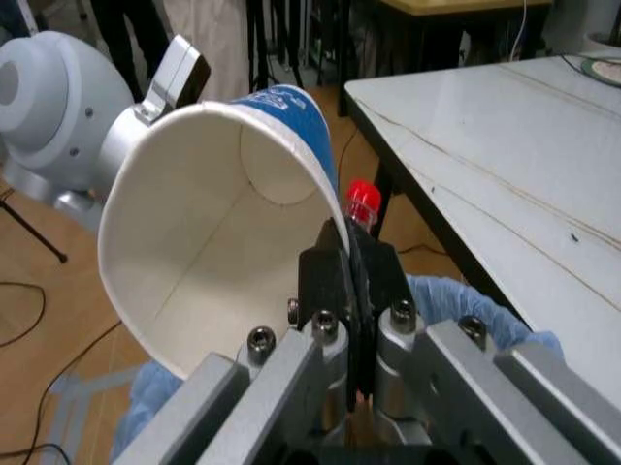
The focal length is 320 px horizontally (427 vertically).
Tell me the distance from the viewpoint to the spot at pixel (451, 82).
701 mm
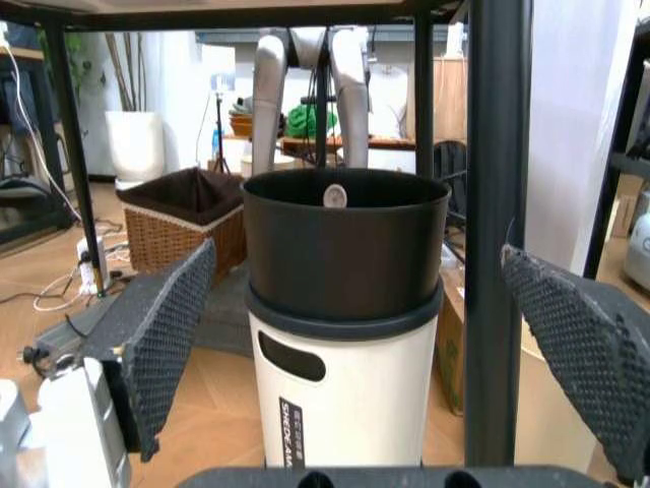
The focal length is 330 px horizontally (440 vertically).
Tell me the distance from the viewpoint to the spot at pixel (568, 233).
708 mm
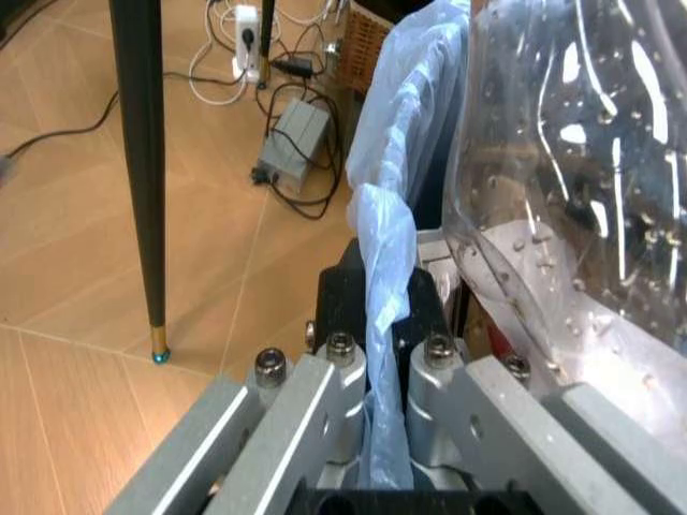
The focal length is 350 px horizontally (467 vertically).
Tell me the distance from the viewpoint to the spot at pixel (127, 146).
430 mm
